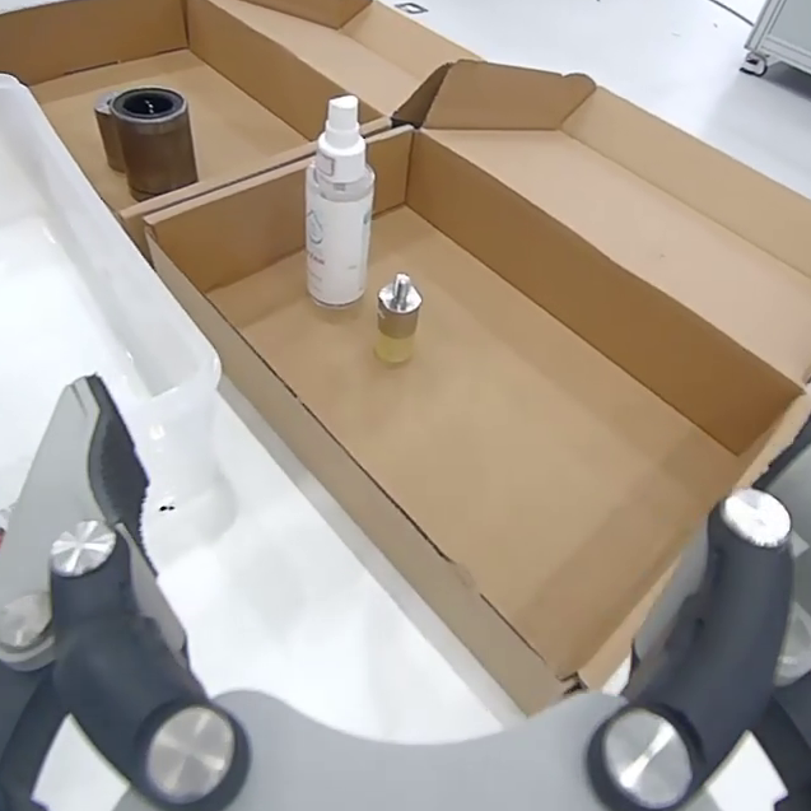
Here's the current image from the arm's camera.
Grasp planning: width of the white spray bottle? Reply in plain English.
Approximately 0.038 metres.
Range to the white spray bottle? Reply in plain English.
It's 0.353 metres away.
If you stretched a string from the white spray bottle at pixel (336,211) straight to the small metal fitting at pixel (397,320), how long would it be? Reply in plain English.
About 0.071 metres.
